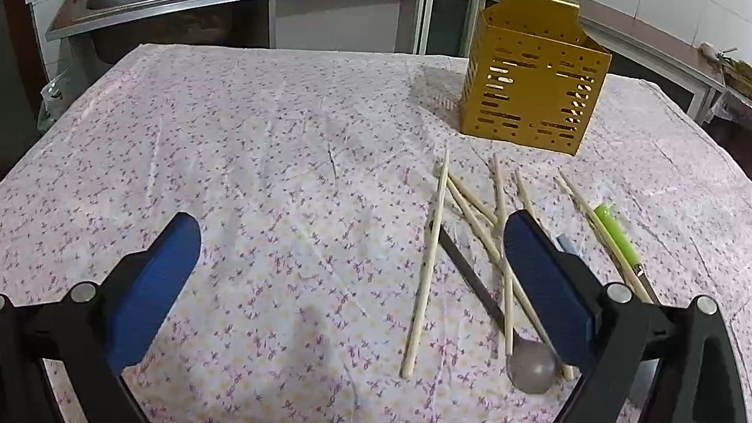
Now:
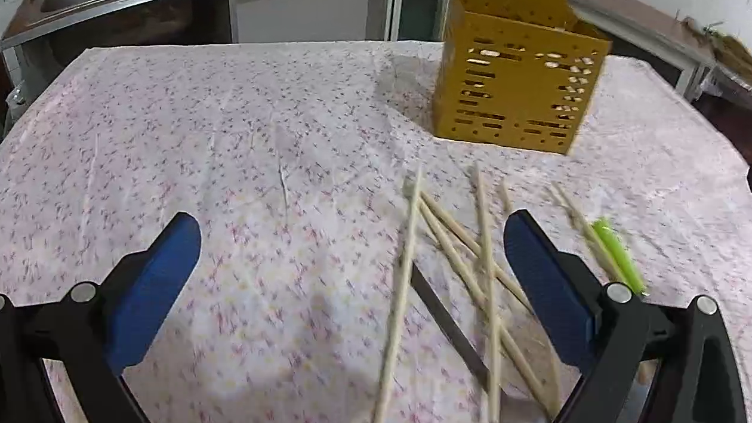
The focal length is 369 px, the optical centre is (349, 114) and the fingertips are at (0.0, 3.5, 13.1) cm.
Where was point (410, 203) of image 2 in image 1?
[439, 181]
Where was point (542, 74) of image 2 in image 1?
[553, 81]
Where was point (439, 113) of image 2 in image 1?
[464, 114]
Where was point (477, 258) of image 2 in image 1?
[494, 226]
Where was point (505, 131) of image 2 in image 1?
[521, 130]
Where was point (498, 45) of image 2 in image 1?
[515, 54]
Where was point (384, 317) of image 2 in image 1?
[417, 266]
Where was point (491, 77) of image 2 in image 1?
[510, 83]
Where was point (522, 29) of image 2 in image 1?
[537, 41]
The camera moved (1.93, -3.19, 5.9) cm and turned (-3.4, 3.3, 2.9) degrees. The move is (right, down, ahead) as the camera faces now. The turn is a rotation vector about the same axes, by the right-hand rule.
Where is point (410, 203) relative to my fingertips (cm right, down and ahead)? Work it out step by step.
Same point in image 1: (439, 181)
Lens distortion: small
Without the rotation = (439, 181) rotated by (3.4, -3.3, -2.9) degrees = (419, 154)
Disparity in y = 154 - 203 = -49 px
Pixels from centre = 154 - 114 = 40 px
Depth = (focal length · move down - pixels from centre · move ahead) / disparity = (369 · (-3.19) - 40 · 5.9) / (-49) = (-1177.11 - 236) / (-49) = -1413.11 / (-49) = 28.8 cm
Right of the camera ≈ 4.9 cm
Down from the camera ≈ 7.2 cm
Offset = (right, down, depth) - fingertips = (4.9, 7.2, 28.8) - (0.0, 3.5, 13.1) = (4.9, 3.7, 15.7) cm
Would closing now pinch that exact spot? no
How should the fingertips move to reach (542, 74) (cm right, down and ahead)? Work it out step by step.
Same point in image 1: (553, 81)
Lens distortion: too large to triangulate
Estimated depth ≈ 30.6 cm
Right of the camera ≈ 17.7 cm
Down from the camera ≈ -3.7 cm
Offset = (right, down, depth) - fingertips = (17.7, -3.7, 30.6) - (0.0, 3.5, 13.1) = (17.7, -7.2, 17.5) cm
Would closing now pinch that exact spot? no
